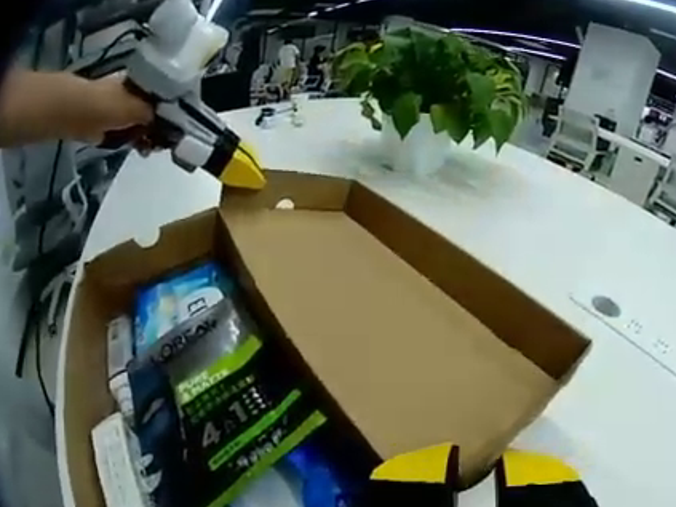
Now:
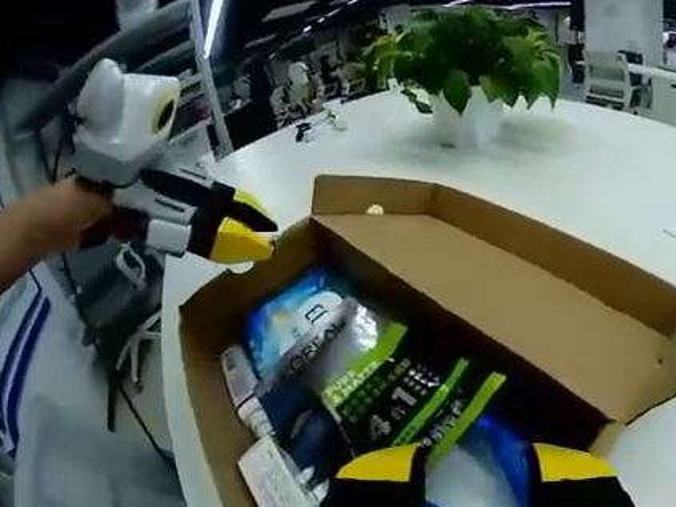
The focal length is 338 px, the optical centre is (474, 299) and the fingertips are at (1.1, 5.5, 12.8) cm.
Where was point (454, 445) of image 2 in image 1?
[273, 470]
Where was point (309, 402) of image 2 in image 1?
[164, 392]
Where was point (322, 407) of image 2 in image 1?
[172, 400]
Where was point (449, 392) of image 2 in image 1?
[276, 419]
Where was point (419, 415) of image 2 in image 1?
[246, 433]
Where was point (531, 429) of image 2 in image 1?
[350, 468]
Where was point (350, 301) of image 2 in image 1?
[227, 303]
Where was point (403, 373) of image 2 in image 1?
[244, 388]
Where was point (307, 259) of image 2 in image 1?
[205, 249]
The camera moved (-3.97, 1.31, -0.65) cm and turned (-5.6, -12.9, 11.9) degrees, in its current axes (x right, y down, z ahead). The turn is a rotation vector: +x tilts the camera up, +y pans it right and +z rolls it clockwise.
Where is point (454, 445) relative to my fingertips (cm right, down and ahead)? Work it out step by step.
Same point in image 1: (273, 470)
Lens distortion: too large to triangulate
Depth ≈ 16.9 cm
Right of the camera ≈ -1.0 cm
Down from the camera ≈ 7.8 cm
Offset = (right, down, depth) − fingertips = (-1.0, 7.8, 16.9) − (1.1, 5.5, 12.8) = (-2.1, 2.3, 4.1) cm
Would closing now pinch that exact spot? no
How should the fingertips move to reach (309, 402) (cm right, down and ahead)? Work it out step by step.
Same point in image 1: (164, 392)
Lens distortion: too large to triangulate
Depth ≈ 19.1 cm
Right of the camera ≈ -10.6 cm
Down from the camera ≈ 6.6 cm
Offset = (right, down, depth) − fingertips = (-10.6, 6.6, 19.1) − (1.1, 5.5, 12.8) = (-11.7, 1.1, 6.3) cm
Would closing now pinch that exact spot? no
